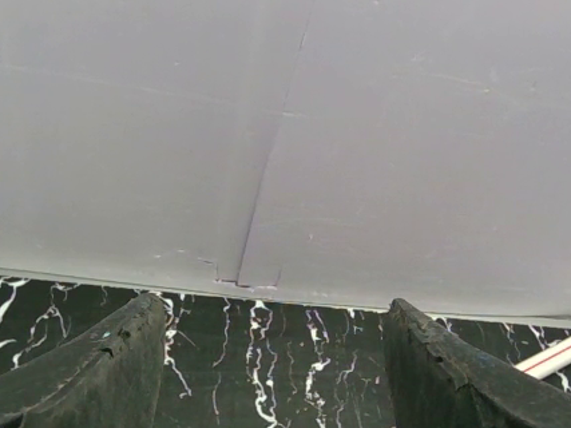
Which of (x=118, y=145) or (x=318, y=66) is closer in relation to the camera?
(x=318, y=66)

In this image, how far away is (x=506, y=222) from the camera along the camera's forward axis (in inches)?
23.55

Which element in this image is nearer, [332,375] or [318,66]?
[318,66]

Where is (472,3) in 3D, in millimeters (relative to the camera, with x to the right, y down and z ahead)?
(139, -156, 434)

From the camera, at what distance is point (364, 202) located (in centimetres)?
56.6

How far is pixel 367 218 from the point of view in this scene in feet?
1.908

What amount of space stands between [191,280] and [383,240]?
20.9cm

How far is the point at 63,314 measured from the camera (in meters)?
0.570

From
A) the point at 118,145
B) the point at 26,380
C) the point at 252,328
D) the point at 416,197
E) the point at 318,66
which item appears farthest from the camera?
the point at 252,328

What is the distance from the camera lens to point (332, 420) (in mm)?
547

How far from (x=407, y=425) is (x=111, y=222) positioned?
1.613 ft

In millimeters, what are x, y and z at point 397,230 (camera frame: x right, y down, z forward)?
(115, 18, 595)

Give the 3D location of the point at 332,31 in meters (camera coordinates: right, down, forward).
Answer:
(0.035, -0.137, 0.443)

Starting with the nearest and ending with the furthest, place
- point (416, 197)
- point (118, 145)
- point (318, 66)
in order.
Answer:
point (318, 66), point (118, 145), point (416, 197)

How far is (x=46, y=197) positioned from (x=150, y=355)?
45.7cm

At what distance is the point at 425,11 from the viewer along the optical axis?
436mm

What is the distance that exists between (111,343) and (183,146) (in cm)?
41.6

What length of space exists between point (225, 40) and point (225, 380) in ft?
1.028

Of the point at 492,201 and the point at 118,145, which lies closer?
the point at 118,145

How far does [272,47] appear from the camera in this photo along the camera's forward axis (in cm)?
44.8

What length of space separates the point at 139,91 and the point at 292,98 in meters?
0.124

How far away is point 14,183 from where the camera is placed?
532 millimetres

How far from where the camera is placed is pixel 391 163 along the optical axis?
0.534m
